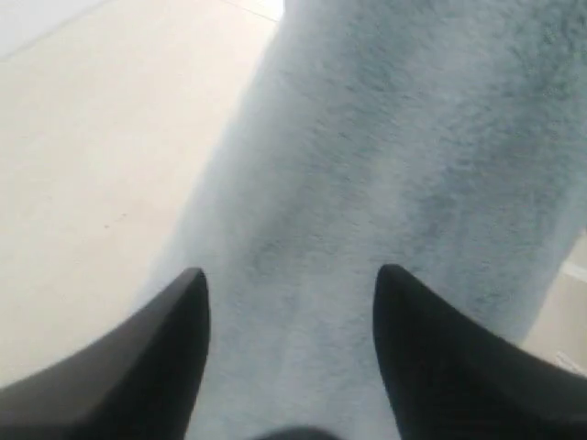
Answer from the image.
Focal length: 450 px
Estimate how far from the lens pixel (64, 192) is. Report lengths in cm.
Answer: Approximately 40.2 centimeters.
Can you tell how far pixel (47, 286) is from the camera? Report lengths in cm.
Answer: Somewhere near 33.9 centimeters.
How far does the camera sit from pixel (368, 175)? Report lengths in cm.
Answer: 15.8 centimeters or so.
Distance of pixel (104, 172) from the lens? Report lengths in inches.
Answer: I'd estimate 16.8 inches.
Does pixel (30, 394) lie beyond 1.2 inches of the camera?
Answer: Yes.
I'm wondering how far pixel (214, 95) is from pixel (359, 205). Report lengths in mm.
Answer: It's about 418 millimeters.
